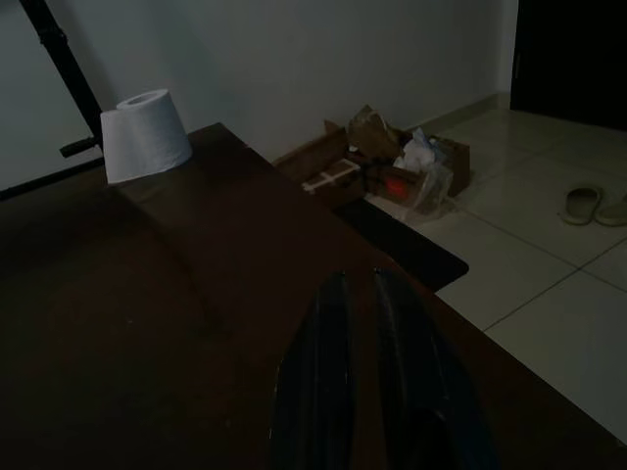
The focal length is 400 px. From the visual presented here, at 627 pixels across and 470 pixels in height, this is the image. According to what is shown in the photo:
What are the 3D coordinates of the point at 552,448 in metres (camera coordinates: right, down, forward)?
(0.095, 0.087, 0.157)

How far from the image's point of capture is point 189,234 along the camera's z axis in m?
0.38

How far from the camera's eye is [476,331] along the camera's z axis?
0.698 ft

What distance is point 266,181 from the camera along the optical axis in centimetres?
44.3

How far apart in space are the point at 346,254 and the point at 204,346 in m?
0.12

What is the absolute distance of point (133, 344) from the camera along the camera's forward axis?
26.4cm

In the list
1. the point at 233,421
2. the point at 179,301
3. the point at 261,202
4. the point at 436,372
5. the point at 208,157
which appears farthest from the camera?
the point at 208,157

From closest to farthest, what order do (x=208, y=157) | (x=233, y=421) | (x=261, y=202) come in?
1. (x=233, y=421)
2. (x=261, y=202)
3. (x=208, y=157)

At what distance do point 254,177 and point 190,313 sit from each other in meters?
0.22

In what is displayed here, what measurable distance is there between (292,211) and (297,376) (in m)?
0.30

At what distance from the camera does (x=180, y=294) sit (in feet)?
0.98

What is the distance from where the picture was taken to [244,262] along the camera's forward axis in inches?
12.47

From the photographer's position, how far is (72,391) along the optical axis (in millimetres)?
239

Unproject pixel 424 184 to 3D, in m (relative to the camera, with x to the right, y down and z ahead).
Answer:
(0.398, -0.160, 1.415)

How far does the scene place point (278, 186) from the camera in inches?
16.77

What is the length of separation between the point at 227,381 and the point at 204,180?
1.014 feet

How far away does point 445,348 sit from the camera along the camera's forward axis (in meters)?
0.08

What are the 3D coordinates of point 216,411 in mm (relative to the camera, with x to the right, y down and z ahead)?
(-50, 95, 205)

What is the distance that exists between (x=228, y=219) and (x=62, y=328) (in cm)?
16.2

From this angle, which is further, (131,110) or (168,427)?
(131,110)

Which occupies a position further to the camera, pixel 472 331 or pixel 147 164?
pixel 147 164

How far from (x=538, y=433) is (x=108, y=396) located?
0.22 meters

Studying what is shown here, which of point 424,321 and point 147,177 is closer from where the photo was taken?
point 424,321
